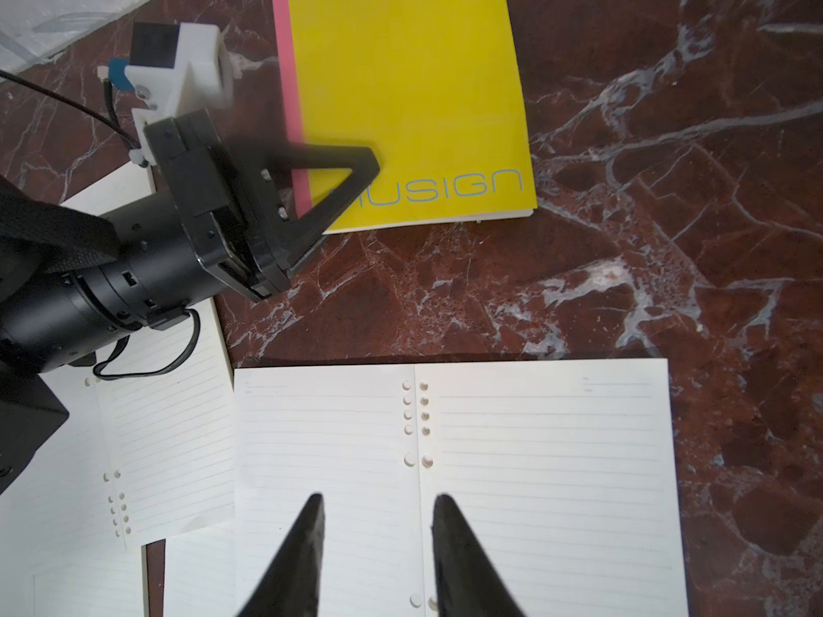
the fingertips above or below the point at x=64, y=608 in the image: Above
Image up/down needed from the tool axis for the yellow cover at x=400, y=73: Up
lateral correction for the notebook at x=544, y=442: Right
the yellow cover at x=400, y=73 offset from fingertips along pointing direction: 0.186 meters
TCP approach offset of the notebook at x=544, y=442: 0.101 meters
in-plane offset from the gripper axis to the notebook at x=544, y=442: Right by 0.105 meters; down by 0.081 meters
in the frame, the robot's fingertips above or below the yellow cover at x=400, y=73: Below
